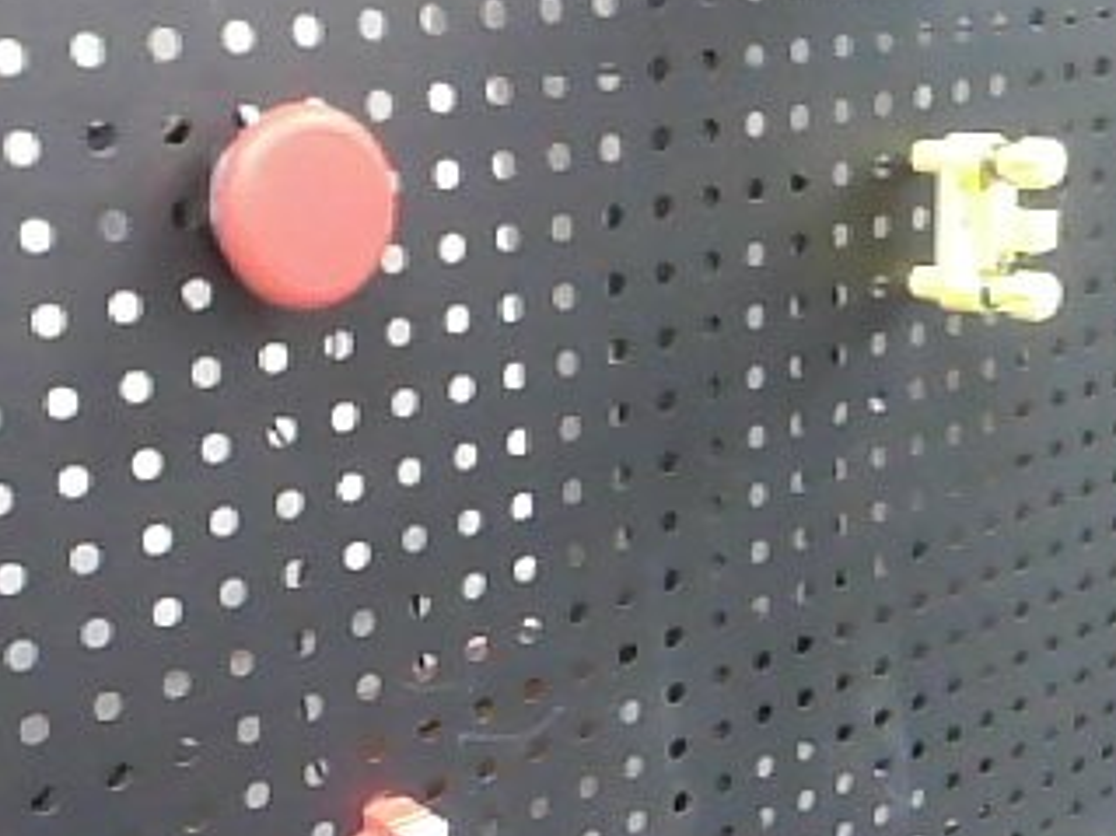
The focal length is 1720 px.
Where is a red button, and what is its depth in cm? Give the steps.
Location: (306, 180)
Endpoints: (304, 103), (304, 306)
Apparent size = 306 − 103 = 203 px
Physical size ≈ 3.7 cm
Depth = focal length × physical size ÷ apparent size = 1720 × 3.7 ÷ 203 = 31.3 cm
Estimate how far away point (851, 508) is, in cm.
47.1
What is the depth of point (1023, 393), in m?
0.505
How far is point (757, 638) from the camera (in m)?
0.460
